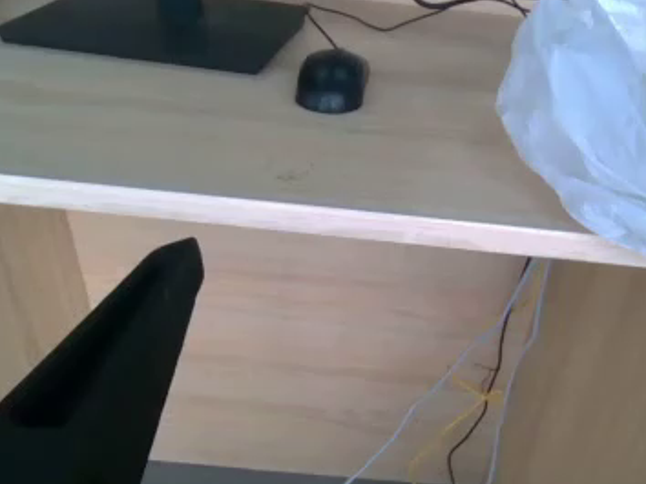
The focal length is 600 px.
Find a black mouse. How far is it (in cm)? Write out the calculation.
Pixel: (331, 77)
Edges: (298, 82), (365, 82)
Apparent size = 365 - 298 = 67 px
Physical size ≈ 4.7 cm
Distance = focal length * physical size / apparent size = 600 * 4.7 / 67 = 42.1 cm
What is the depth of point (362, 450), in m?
1.154
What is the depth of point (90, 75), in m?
0.429
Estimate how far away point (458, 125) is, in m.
0.422
